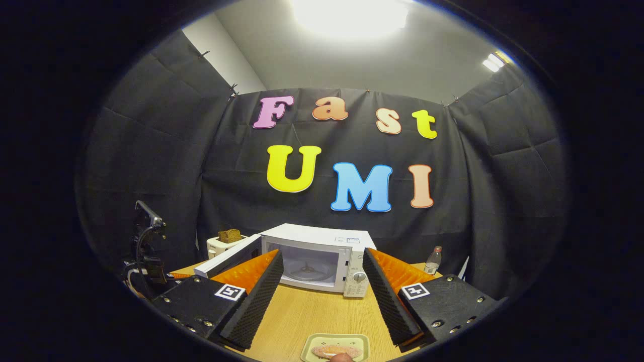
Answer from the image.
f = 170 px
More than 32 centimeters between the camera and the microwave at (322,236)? Yes.
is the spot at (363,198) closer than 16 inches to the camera No.
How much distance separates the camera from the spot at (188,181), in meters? 0.860 meters.
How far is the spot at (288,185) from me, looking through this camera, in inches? 36.2 inches.
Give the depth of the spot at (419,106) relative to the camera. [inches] 38.3 inches.
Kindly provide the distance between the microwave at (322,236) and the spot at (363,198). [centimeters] 40.1 centimeters.
